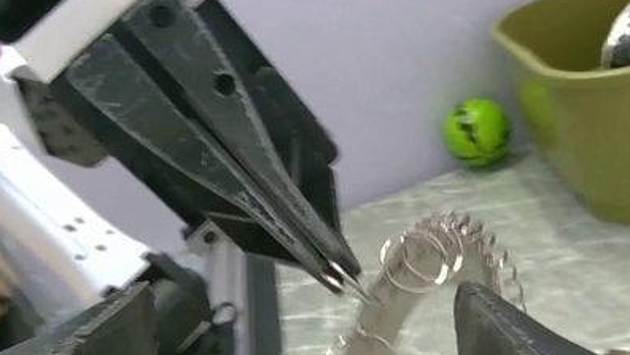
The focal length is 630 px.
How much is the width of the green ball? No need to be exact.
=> Somewhere near 8 cm.
